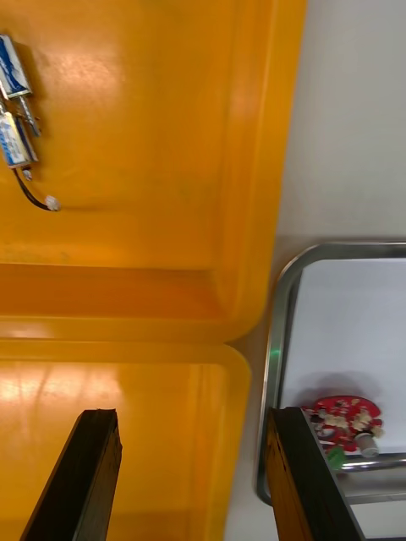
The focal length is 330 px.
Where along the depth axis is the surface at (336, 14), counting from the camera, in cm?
Roughly 20.2 centimeters.
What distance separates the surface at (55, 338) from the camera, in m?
Roughly 0.186 meters.
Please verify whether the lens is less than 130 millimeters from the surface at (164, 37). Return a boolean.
False
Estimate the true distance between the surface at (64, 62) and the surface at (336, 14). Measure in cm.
Roughly 16.8 centimeters.
